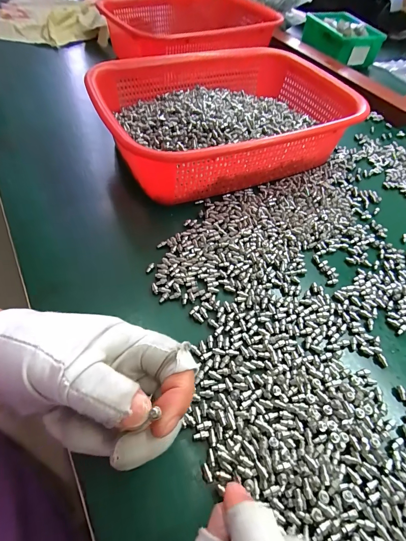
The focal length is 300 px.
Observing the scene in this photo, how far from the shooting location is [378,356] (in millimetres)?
229

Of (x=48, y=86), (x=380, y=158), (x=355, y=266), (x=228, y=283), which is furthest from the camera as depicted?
(x=48, y=86)

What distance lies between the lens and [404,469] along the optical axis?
0.610ft

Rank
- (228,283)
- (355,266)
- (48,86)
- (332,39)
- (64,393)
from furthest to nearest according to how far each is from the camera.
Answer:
(332,39), (48,86), (355,266), (228,283), (64,393)

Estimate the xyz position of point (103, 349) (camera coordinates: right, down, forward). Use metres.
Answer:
(-0.051, 0.040, 0.153)

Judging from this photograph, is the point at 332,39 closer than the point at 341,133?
No

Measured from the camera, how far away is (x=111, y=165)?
35.1 centimetres

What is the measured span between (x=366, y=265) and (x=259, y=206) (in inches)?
4.73

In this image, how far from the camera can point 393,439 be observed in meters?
0.196

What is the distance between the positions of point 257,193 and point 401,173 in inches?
7.80

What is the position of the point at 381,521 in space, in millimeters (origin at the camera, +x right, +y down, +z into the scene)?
(101, 142, 170)

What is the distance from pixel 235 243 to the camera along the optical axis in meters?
0.286

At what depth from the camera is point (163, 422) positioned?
14.3 cm

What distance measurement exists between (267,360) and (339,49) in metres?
0.637

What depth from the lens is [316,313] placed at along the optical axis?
0.249m

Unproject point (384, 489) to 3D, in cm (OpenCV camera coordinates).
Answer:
(10.8, 13.0, 17.8)

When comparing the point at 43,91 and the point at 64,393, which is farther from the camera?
the point at 43,91

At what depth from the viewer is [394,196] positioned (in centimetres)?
36.0

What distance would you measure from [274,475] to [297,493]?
0.56 inches

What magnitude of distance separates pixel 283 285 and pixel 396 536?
0.170 meters

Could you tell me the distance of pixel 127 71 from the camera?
36.1 cm

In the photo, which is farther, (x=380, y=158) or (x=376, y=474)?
(x=380, y=158)

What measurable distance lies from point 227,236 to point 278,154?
0.105m
